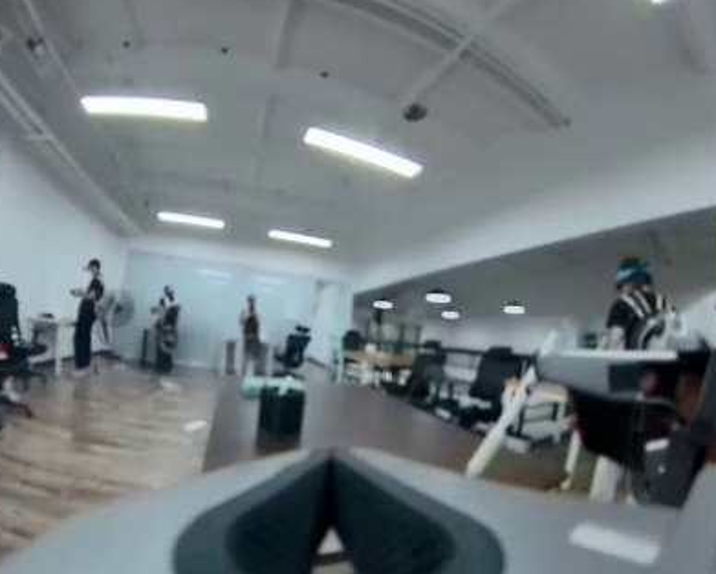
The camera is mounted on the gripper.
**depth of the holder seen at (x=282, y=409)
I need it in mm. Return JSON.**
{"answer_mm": 613}

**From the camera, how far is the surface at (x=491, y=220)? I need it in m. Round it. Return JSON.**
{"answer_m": 3.36}

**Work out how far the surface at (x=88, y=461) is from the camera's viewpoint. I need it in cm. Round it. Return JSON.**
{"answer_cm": 108}

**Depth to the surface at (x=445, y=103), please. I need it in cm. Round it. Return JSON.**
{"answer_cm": 284}

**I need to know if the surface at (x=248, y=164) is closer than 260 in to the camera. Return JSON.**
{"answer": true}

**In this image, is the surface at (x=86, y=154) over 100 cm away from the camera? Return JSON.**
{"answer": true}

